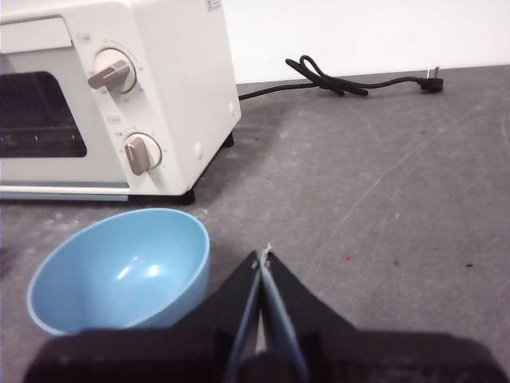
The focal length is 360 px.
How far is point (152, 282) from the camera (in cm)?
30.0
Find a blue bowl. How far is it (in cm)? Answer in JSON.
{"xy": [133, 270], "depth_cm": 30.4}
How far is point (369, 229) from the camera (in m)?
0.325
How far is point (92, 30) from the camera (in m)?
0.289
